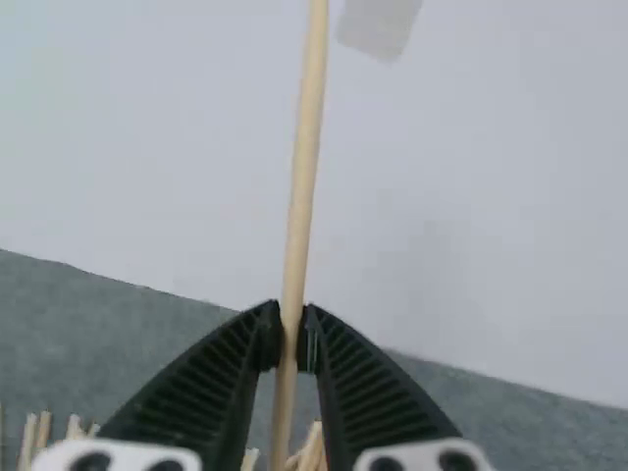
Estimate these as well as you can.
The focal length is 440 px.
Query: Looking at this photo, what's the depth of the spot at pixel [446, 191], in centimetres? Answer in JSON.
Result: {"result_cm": 43.4}
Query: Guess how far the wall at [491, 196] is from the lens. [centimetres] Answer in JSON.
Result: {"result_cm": 43.0}
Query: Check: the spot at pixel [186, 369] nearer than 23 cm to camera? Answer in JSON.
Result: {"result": true}
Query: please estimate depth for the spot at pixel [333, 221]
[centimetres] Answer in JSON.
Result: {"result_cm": 47.1}
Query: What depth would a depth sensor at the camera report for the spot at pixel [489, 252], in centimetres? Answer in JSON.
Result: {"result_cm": 46.6}
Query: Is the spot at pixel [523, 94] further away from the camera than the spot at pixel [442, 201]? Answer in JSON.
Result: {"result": false}
